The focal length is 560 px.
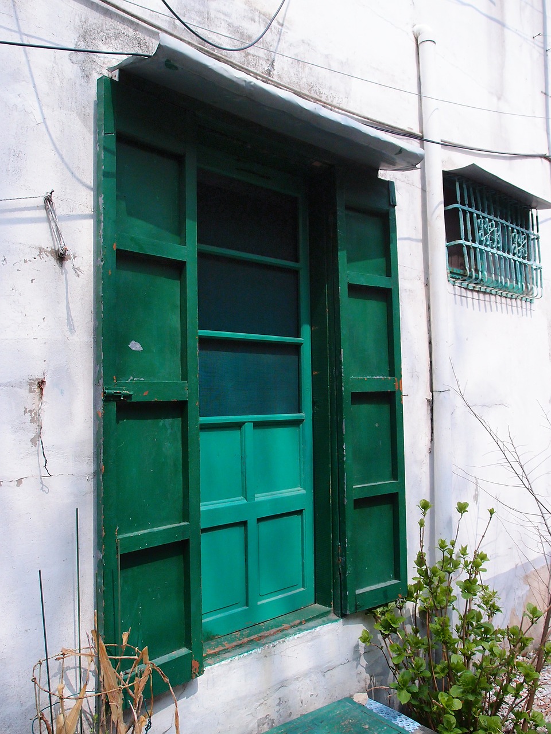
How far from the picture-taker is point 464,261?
3863 mm

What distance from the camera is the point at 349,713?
264 centimetres

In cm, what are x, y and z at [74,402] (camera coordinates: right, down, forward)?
(-75, 13, 210)

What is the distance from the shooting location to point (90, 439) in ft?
6.96

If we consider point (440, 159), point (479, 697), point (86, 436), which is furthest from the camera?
point (440, 159)

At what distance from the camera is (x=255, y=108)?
246cm

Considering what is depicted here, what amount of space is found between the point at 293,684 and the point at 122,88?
8.94 feet

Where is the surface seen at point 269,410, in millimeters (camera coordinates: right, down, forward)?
(-31, 228, 2920)

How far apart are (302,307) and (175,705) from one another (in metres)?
1.93

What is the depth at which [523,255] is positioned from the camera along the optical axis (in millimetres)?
4445

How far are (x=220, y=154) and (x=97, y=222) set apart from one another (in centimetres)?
86

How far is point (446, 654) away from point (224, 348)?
186 cm

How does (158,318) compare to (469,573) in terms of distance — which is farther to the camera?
(469,573)

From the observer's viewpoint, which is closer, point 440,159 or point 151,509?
point 151,509

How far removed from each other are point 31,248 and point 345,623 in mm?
2333

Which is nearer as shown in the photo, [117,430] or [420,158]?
[117,430]

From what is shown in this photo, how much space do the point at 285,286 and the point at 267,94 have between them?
1.00 m

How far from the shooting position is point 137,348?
2.21 metres

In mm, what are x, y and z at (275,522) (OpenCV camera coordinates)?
(-1, 802, 2898)

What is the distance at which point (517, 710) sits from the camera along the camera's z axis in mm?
2859

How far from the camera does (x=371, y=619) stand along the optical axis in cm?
303

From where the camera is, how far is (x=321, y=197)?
121 inches

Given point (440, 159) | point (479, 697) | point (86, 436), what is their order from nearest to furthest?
point (86, 436) → point (479, 697) → point (440, 159)
